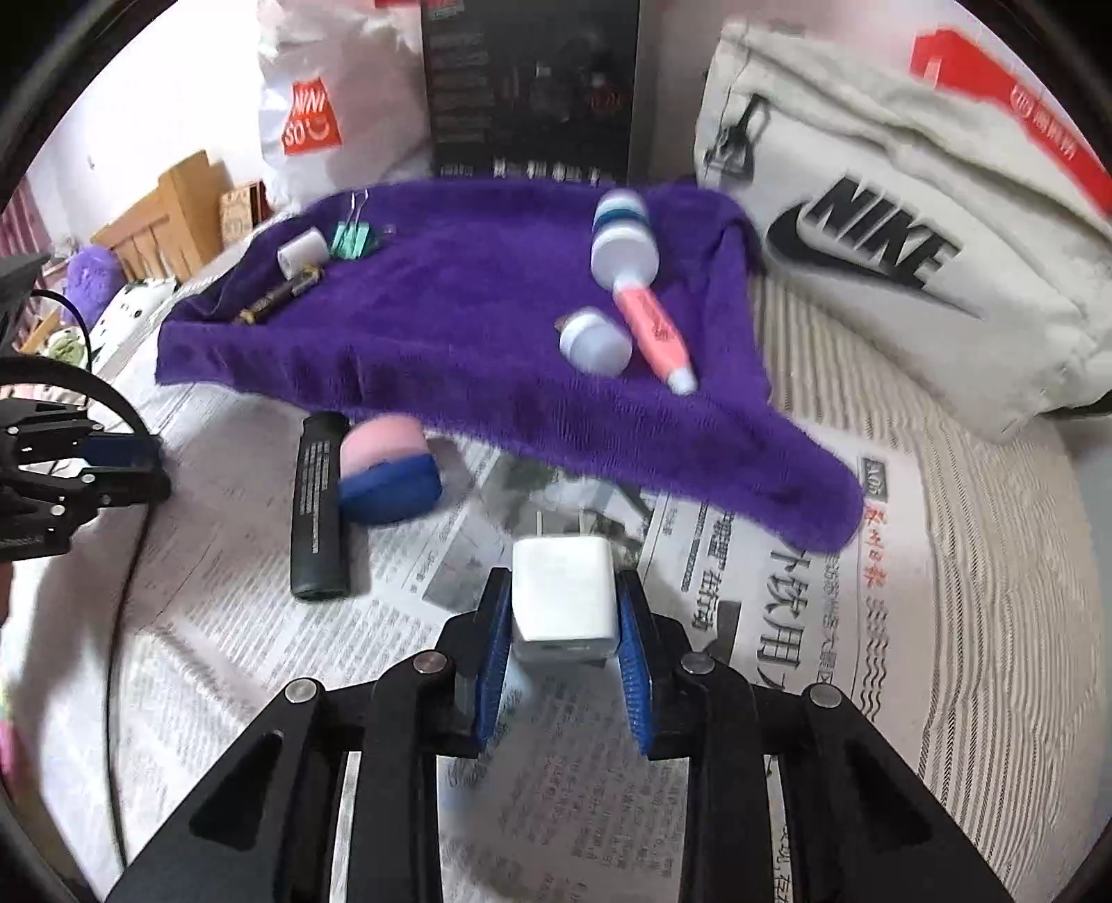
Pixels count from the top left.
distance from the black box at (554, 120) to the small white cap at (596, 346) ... 29.3cm
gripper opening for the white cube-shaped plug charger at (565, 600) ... 2.6cm
